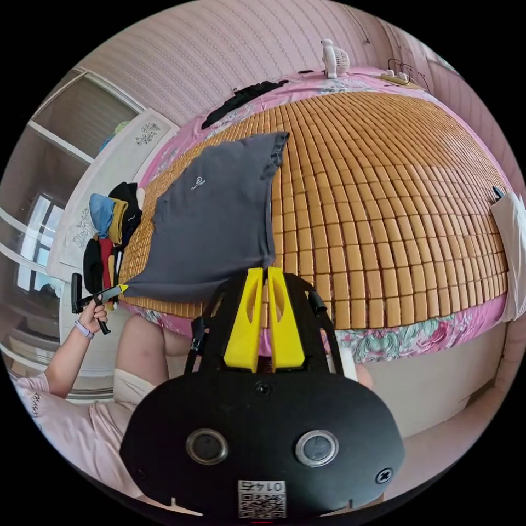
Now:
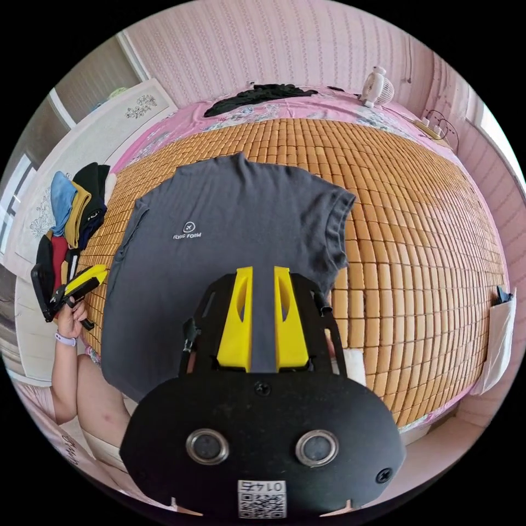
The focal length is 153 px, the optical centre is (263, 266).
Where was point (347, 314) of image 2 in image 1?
[292, 208]
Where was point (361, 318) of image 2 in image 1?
[305, 208]
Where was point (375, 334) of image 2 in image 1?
[319, 216]
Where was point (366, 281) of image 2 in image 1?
[307, 186]
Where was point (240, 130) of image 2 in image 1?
[228, 132]
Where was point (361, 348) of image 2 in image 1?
[308, 228]
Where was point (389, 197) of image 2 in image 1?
[332, 135]
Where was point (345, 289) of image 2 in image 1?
[290, 195]
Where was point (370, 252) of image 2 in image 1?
[309, 170]
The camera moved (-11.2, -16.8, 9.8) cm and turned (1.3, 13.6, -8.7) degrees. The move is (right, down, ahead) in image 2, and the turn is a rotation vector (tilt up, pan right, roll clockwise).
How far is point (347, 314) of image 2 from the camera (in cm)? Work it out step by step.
Match in image 1: (292, 208)
Lens distortion: too large to triangulate
Depth ≈ 19.1 cm
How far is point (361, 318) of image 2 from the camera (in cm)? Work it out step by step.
Match in image 1: (305, 208)
Lens distortion: too large to triangulate
Depth ≈ 18.5 cm
